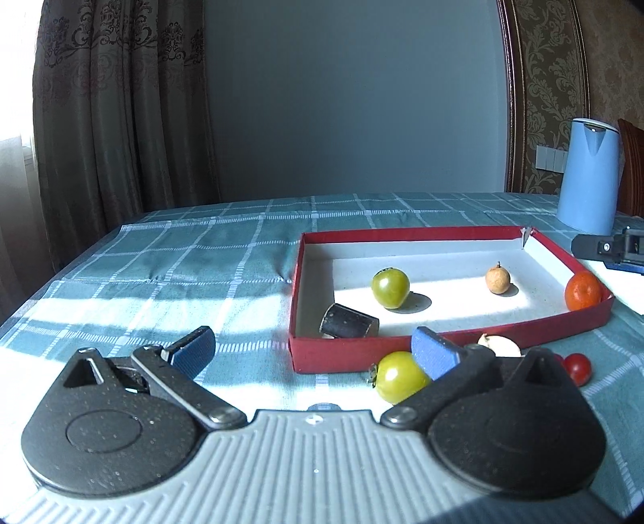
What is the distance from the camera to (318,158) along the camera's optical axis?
1.160m

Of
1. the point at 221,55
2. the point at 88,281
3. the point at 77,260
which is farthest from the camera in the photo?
the point at 221,55

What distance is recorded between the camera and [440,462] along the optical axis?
0.044m

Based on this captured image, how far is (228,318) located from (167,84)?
108.4 cm

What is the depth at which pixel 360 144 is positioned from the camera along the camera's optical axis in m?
1.102

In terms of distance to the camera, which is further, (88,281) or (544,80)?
(544,80)

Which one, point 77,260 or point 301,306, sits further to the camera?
point 77,260

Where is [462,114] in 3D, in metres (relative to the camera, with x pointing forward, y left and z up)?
(0.945, -0.559, 0.539)

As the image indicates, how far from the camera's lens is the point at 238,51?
1.023 m

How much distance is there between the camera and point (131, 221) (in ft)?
1.856

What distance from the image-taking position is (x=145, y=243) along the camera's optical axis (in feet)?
1.473

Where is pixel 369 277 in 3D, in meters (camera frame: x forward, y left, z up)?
(0.315, -0.058, -0.021)

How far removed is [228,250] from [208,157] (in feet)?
3.219

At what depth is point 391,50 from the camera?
35.99 inches

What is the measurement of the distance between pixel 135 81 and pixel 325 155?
77.2 cm

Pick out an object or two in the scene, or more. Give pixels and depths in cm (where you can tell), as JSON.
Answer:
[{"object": "cherry tomato", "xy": [578, 369]}, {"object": "green tomato", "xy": [391, 288], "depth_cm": 25.2}]

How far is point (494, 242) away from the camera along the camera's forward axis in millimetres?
350

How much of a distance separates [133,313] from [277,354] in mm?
165
